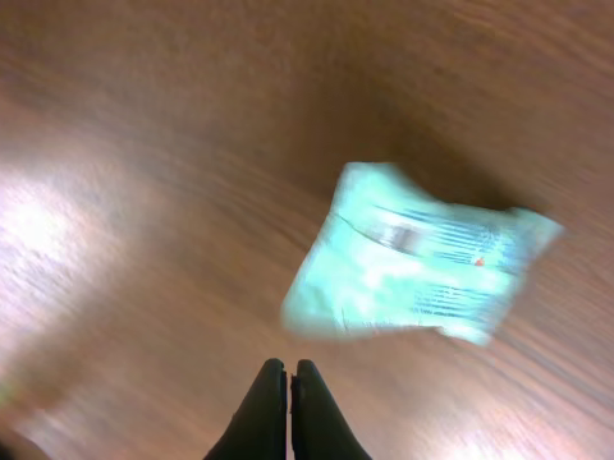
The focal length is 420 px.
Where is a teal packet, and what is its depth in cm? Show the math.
Location: (416, 263)
Edge pixels: (317, 239), (510, 304)
Size in pixels = √((510 − 317)² + (304 − 239)²) = 204 px
Physical size ≈ 11.8 cm
Depth = focal length × physical size / size in pixels = 420 × 11.8 / 204 = 24.3 cm
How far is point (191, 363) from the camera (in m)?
0.31
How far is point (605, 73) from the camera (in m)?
0.21
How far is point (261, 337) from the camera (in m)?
0.28
